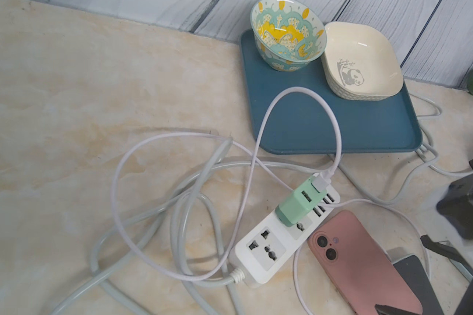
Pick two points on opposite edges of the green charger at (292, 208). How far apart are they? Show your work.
Actual span ≈ 4.9 cm
Opposite edges: (280, 220), (315, 188)
Apparent span = sqrt((315 - 280)^2 + (220 - 188)^2) = 47 px
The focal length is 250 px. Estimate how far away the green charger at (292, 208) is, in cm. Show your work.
Depth = focal length * actual span / apparent span = 250 * 4.9 / 47 = 26.1 cm
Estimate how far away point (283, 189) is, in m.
0.33
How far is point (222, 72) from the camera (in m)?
0.38
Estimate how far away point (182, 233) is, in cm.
23.7
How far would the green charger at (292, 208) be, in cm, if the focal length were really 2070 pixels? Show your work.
Depth = focal length * actual span / apparent span = 2070 * 4.9 / 47 = 215.8 cm
